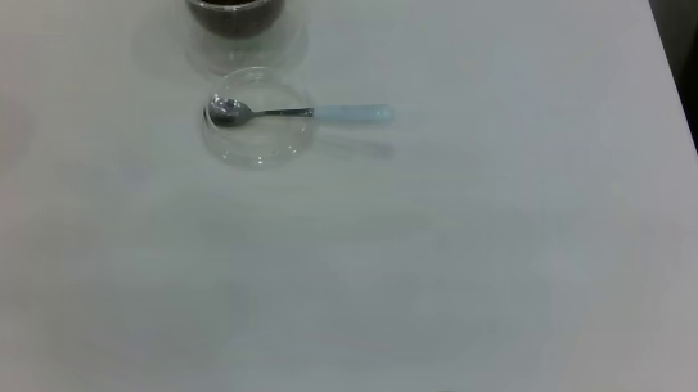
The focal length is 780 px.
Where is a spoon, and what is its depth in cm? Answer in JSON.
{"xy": [226, 112], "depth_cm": 59.3}
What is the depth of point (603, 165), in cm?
55.7
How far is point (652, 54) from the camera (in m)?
0.61
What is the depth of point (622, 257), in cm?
51.9
